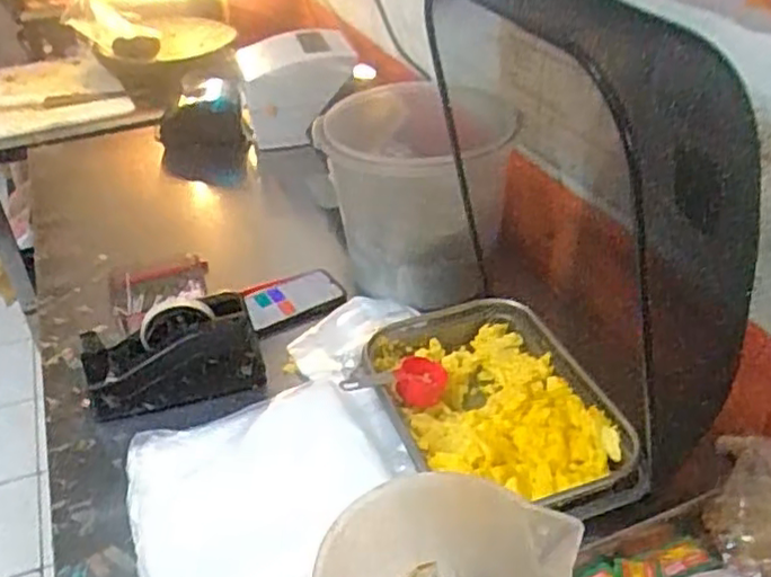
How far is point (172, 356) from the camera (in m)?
0.820
